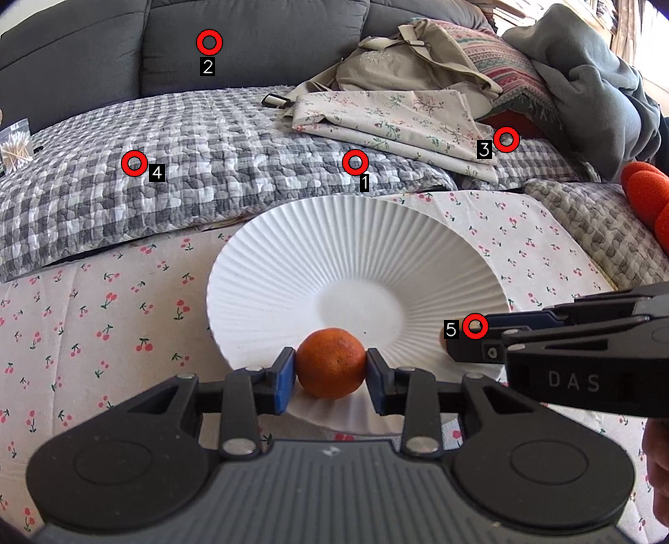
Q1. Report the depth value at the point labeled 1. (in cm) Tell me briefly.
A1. The depth of the point labeled 1 is 34.7 cm.

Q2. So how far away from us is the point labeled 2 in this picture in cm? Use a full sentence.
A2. The point labeled 2 lies at roughly 53.3 cm from the camera.

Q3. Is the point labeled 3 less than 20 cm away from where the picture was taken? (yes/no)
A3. No

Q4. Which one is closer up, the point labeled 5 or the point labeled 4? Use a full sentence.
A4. Comparing the point labeled 5 with the point labeled 4, the nearer to the camera is the point labeled 5.

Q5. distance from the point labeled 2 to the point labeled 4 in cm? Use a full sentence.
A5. The point labeled 2 and the point labeled 4 sit about 50.8 cm from each other.

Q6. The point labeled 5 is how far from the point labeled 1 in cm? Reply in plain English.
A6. Straight-line distance, the point labeled 1 to the point labeled 5: 25.2 cm.

